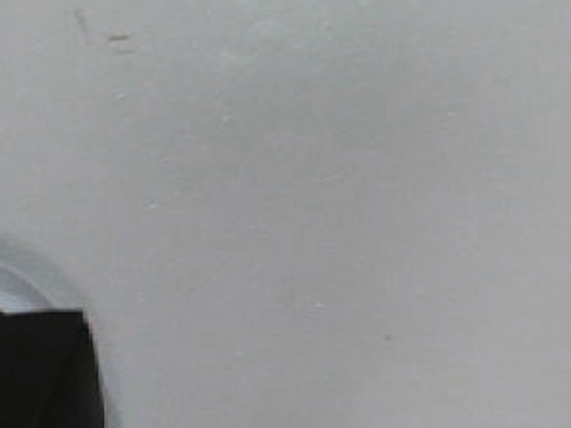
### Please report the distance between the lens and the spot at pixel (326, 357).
41.3 centimetres.

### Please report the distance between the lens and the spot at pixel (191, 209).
42.9 centimetres.

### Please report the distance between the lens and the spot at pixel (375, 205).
42.2 centimetres.

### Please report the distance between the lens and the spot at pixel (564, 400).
40.1 centimetres.

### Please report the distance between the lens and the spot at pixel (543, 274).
41.1 centimetres.

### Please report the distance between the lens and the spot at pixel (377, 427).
40.6 centimetres.

